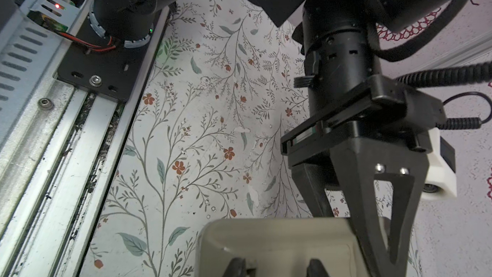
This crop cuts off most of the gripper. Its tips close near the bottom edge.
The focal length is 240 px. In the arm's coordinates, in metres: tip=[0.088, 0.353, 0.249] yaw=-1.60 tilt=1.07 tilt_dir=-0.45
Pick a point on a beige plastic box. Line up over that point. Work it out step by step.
Beige plastic box: at (288, 236)
Spot straight below the gripper: (258, 272)
Offset right in the picture: about 0.016 m
Offset up in the picture: about 0.014 m
Picture right, in the arm's axes = (cos(yaw), sin(yaw)) = (cos(-1.60), sin(-1.60)) = (-0.029, -1.000)
Picture up, in the arm's axes = (-sin(yaw), cos(yaw)) = (1.000, -0.029)
Move = offset right * picture right + offset up * picture up = 0.016 * (-0.029, -1.000) + 0.014 * (1.000, -0.029) = (0.014, -0.016) m
New position = tip + move = (0.088, 0.353) + (0.014, -0.016) = (0.102, 0.337) m
Length of the move = sqrt(0.014^2 + (-0.016)^2) = 0.021 m
Lined up before moving (within 0.02 m)? 0.021 >= 0.02, so no
